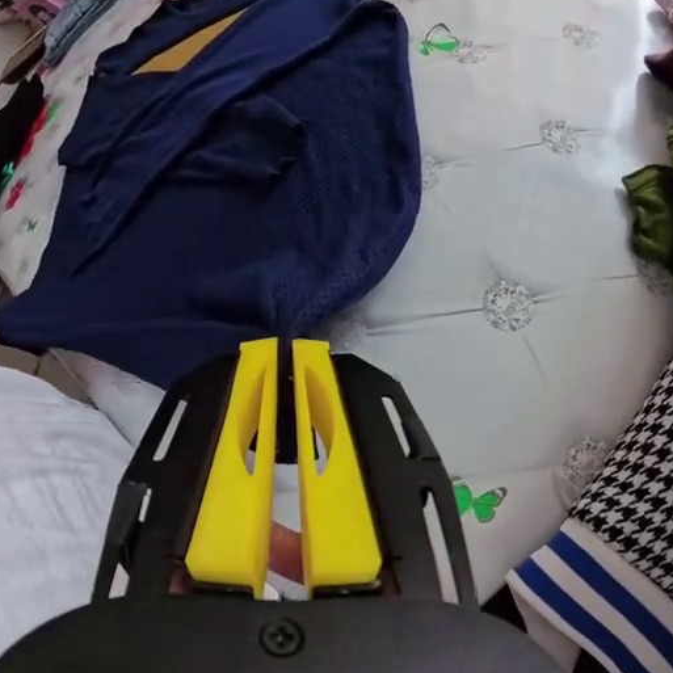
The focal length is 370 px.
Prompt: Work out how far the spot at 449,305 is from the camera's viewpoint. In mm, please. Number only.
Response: 269

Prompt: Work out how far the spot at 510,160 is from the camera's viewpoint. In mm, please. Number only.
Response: 267

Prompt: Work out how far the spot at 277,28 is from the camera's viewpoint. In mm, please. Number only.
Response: 376

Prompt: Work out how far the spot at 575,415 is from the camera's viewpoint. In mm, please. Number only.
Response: 229

